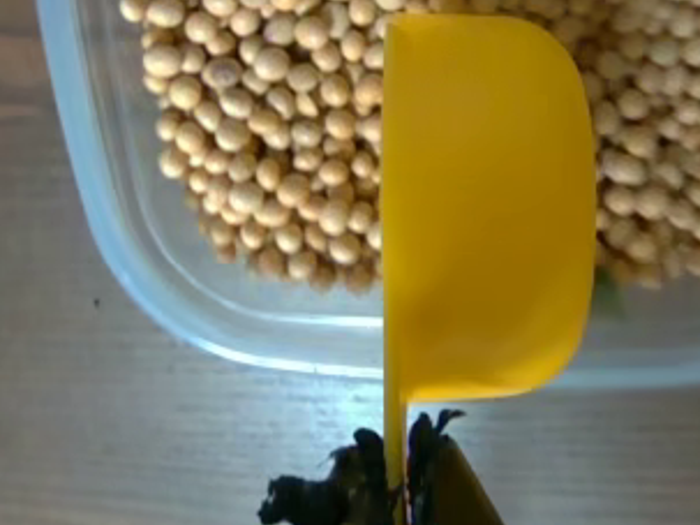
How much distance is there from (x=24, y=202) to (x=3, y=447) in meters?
0.108

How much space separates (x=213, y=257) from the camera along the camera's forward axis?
169mm

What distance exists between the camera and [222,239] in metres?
0.169

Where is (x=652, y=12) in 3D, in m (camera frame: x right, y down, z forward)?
(0.061, -0.050, 0.146)

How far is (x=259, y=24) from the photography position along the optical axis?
0.512 ft

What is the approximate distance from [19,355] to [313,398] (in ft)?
0.352

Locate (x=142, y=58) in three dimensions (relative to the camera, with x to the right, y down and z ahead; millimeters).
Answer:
(-43, -42, 155)

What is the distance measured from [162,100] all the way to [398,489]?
0.108 m

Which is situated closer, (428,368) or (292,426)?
(428,368)

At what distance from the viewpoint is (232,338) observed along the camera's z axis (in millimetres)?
161

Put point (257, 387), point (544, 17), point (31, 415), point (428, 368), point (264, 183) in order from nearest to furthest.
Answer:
point (428, 368) → point (544, 17) → point (264, 183) → point (257, 387) → point (31, 415)

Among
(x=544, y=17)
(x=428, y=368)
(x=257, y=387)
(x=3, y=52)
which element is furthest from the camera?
(x=257, y=387)

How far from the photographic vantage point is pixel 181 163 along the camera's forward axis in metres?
0.166

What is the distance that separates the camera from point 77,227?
0.245m

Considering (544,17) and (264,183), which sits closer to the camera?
(544,17)

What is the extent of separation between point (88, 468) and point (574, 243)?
24.3cm

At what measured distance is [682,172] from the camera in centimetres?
15.6

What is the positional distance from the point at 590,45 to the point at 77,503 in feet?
0.847

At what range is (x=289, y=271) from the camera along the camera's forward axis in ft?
0.560

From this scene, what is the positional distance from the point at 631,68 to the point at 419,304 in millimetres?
87

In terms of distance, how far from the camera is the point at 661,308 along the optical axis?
0.509ft

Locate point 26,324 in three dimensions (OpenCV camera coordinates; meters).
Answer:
(-0.113, 0.021, 0.266)

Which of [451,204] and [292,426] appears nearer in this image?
[451,204]
